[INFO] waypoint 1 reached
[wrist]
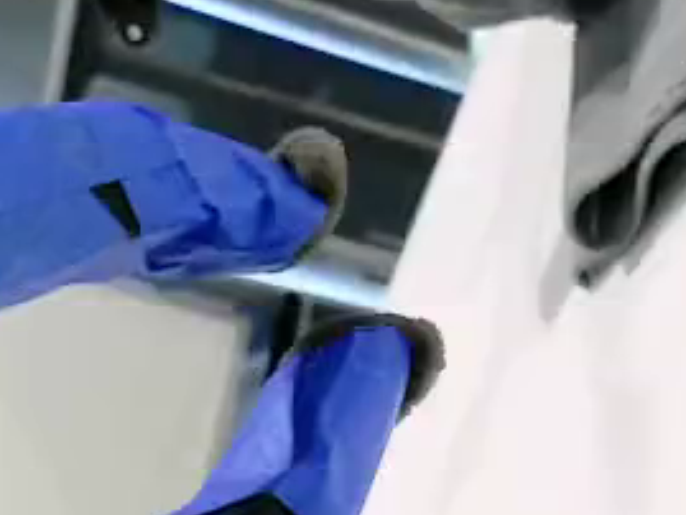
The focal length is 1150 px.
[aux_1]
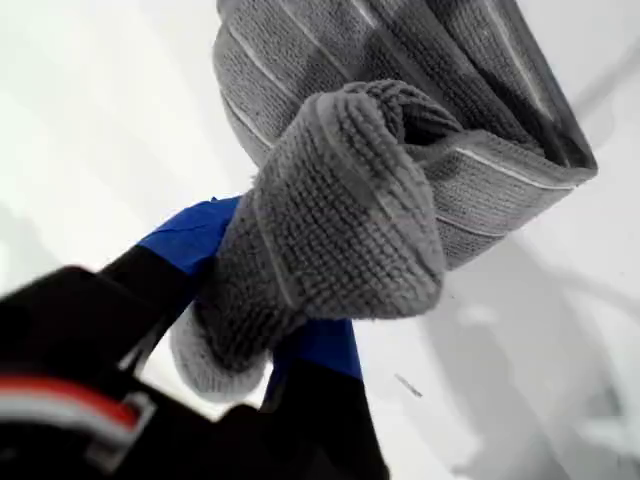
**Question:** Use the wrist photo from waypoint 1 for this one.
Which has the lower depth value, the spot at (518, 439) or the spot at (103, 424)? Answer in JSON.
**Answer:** {"estimate": "spot at (518, 439)"}

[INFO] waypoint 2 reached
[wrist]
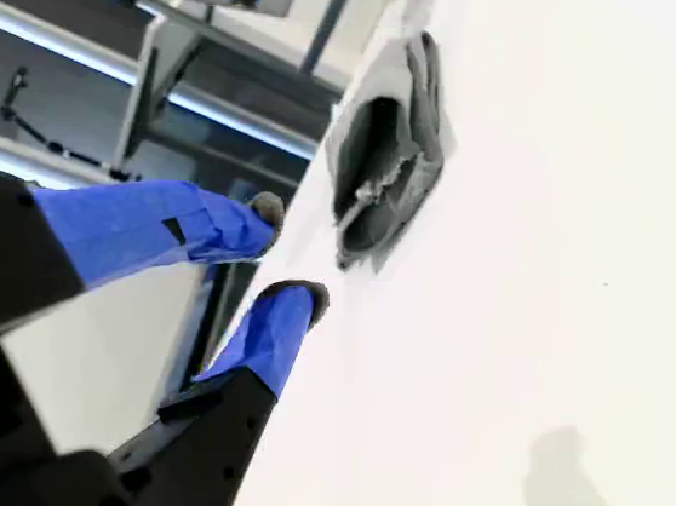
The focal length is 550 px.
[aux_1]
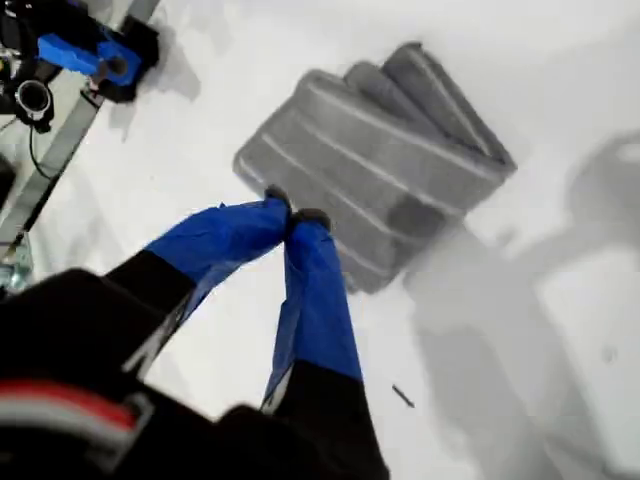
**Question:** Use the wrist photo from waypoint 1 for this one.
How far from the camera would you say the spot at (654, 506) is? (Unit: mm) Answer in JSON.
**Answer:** {"estimate_mm": 299}

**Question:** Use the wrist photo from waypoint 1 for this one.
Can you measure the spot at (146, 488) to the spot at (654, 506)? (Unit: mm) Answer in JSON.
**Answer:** {"estimate_mm": 874}

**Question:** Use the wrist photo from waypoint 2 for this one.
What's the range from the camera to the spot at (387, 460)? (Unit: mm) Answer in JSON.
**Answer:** {"estimate_mm": 236}

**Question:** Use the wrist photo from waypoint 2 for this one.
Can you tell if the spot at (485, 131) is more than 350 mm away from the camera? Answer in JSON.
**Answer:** {"estimate": false}

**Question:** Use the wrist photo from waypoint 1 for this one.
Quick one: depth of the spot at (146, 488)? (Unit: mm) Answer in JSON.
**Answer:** {"estimate_mm": 1119}

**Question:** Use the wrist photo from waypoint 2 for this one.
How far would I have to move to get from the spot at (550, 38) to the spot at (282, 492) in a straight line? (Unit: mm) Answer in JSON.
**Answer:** {"estimate_mm": 292}

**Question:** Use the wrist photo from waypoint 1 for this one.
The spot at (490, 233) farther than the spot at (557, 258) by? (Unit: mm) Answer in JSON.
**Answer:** {"estimate_mm": 100}

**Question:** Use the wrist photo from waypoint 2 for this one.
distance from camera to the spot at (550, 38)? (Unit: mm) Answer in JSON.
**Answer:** {"estimate_mm": 247}

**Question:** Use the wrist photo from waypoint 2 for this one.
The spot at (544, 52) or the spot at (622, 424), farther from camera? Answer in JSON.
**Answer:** {"estimate": "spot at (544, 52)"}

